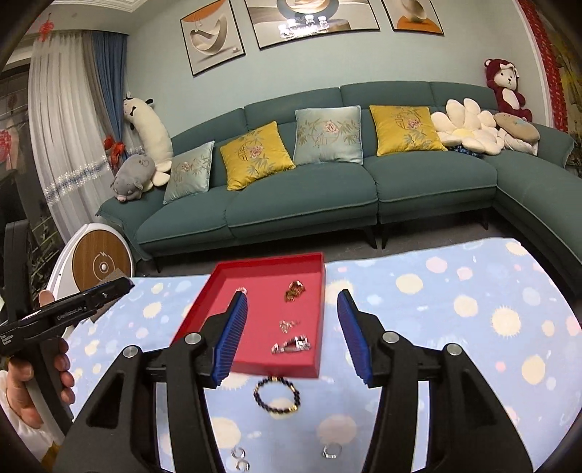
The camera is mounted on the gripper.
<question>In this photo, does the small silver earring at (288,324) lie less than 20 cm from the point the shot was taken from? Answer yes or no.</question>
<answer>No</answer>
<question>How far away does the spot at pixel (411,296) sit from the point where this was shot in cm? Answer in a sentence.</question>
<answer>The spot at pixel (411,296) sits 33.6 cm from the camera.</answer>
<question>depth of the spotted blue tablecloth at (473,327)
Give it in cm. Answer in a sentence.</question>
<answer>From the lens, the spotted blue tablecloth at (473,327) is about 23.6 cm away.</answer>
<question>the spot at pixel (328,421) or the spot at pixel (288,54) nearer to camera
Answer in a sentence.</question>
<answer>Measured from the camera, the closer of the spot at pixel (328,421) and the spot at pixel (288,54) is the spot at pixel (328,421).</answer>
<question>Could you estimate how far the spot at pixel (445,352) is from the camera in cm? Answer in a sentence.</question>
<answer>The z-distance from the camera to the spot at pixel (445,352) is 6.2 cm.</answer>
